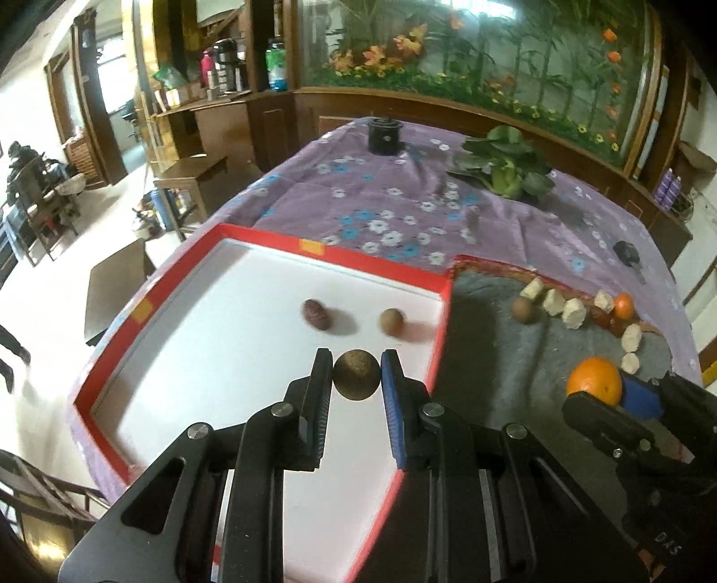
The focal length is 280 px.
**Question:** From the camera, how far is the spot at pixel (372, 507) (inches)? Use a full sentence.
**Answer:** In camera coordinates, the spot at pixel (372, 507) has a depth of 5.3 in.

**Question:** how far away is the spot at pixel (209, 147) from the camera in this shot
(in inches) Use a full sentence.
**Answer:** The z-distance from the camera to the spot at pixel (209, 147) is 52.5 in.

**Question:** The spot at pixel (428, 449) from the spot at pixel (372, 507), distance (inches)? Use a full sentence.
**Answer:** From the spot at pixel (428, 449) to the spot at pixel (372, 507) it is 4.5 in.

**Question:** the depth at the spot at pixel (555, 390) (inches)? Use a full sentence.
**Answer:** Looking through the camera, the spot at pixel (555, 390) is about 7.4 in away.

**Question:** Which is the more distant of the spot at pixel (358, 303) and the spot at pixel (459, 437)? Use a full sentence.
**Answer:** From the camera's viewpoint, the farther of the spot at pixel (358, 303) and the spot at pixel (459, 437) is the spot at pixel (358, 303).

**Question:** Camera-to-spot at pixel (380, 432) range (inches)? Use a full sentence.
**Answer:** From the viewpoint of this photo, the spot at pixel (380, 432) is 6.6 in away.

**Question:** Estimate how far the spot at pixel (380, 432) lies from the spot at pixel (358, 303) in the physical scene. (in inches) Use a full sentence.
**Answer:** The distance from the spot at pixel (358, 303) to the spot at pixel (380, 432) is 4.5 in.

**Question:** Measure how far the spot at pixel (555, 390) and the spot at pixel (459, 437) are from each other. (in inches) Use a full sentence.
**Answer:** Between the spot at pixel (555, 390) and the spot at pixel (459, 437), the distance is 7.8 in.

